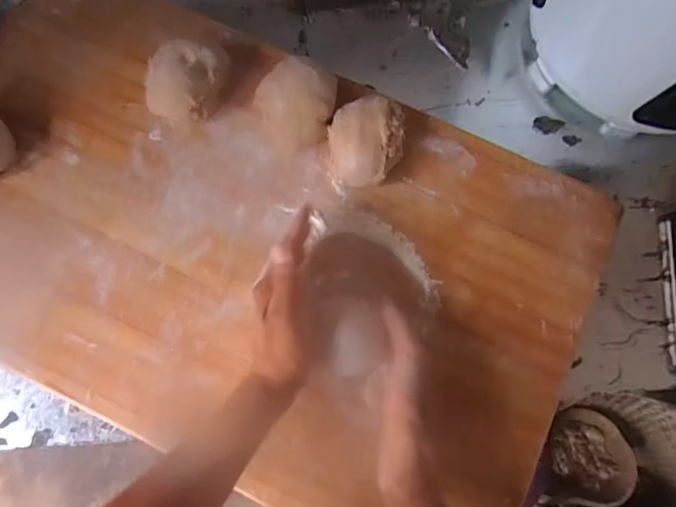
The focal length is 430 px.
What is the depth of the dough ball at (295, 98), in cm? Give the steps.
Edge pixels: (292, 55), (292, 153)
True size ~ 9.6 cm
Size in the image = 153 - 55 = 98 px
Depth = focal length * true size / size in the image = 430 * 9.6 / 98 = 42.1 cm
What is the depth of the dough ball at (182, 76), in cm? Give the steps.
Edge pixels: (144, 79), (226, 79)
True size ~ 8.1 cm
Size in the image = 226 - 144 = 82 px
Depth = focal length * true size / size in the image = 430 * 8.1 / 82 = 42.5 cm
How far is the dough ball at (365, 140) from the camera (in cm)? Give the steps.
Edge pixels: (365, 94), (365, 186)
True size ~ 8.9 cm
Size in the image = 186 - 94 = 92 px
Depth = focal length * true size / size in the image = 430 * 8.9 / 92 = 41.6 cm
